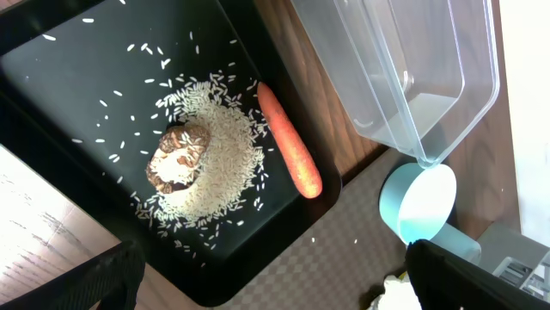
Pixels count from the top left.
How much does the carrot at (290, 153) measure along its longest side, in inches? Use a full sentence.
The estimated length of the carrot at (290, 153) is 5.2 in.
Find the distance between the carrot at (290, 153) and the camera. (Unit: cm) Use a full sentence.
In camera coordinates, the carrot at (290, 153) has a depth of 28.4 cm.
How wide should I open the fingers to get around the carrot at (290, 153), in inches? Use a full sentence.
The real-world width of the carrot at (290, 153) is close to 0.9 in.
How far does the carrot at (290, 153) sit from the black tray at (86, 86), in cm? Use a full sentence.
A straight line from the black tray at (86, 86) to the carrot at (290, 153) would be 18.1 cm long.
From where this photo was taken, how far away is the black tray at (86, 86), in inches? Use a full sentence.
The black tray at (86, 86) appears at a camera distance of 8.1 in.
